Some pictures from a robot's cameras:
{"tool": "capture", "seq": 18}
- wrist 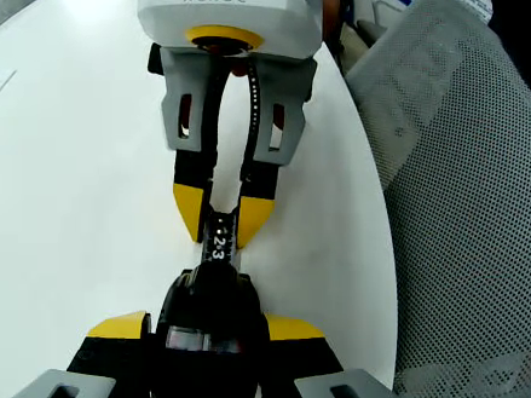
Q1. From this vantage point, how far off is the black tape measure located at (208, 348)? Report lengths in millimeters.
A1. 78 mm.

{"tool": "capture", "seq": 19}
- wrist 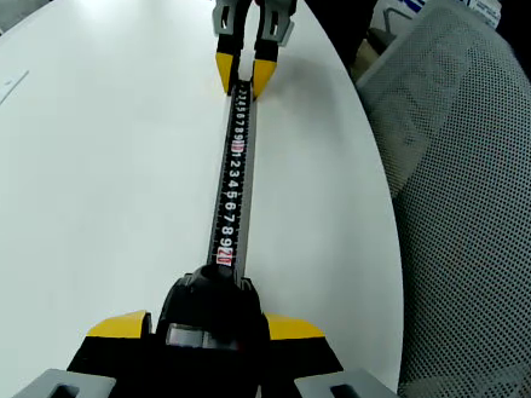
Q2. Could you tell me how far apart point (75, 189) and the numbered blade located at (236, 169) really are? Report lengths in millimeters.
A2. 154 mm.

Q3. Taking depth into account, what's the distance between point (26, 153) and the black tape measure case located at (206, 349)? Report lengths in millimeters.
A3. 308 mm.

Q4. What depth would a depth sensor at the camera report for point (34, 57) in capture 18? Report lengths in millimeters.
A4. 293 mm.

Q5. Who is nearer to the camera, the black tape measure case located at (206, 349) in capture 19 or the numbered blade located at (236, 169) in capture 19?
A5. The black tape measure case.

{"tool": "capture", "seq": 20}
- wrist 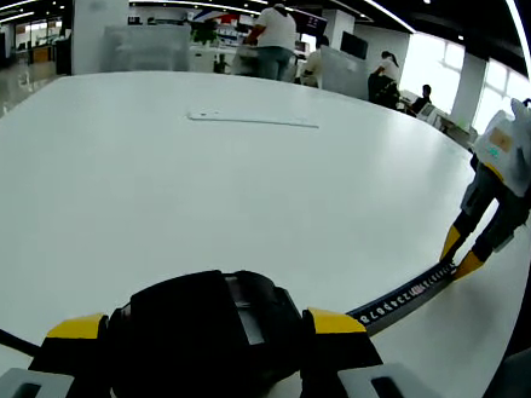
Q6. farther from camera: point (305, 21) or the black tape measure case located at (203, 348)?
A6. Point (305, 21).

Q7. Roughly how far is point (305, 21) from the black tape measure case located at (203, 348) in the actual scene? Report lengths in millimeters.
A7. 5220 mm.

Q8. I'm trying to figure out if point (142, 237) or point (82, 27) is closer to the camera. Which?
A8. Point (142, 237).

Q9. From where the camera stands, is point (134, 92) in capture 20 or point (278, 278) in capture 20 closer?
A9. Point (278, 278) in capture 20.

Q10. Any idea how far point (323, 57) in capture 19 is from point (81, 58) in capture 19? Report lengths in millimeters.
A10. 412 mm.

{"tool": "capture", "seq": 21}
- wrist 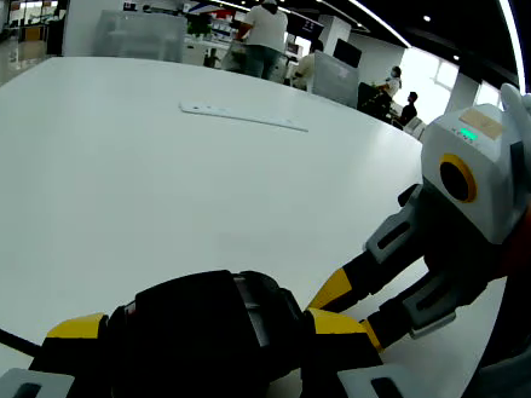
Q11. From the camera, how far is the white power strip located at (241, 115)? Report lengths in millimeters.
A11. 502 mm.

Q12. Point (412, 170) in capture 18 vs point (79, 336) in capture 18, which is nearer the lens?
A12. Point (79, 336) in capture 18.

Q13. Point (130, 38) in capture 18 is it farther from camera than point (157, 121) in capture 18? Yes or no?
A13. Yes.

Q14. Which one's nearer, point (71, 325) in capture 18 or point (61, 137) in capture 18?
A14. Point (71, 325) in capture 18.

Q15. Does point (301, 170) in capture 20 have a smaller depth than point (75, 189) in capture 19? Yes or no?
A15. No.

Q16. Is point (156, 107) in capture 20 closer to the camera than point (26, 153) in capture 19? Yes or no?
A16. No.

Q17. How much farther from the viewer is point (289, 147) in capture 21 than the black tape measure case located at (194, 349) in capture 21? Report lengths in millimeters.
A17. 379 mm.

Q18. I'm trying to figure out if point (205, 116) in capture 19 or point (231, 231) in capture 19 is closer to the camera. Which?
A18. Point (231, 231) in capture 19.

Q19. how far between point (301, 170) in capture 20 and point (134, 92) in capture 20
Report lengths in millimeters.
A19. 470 mm.

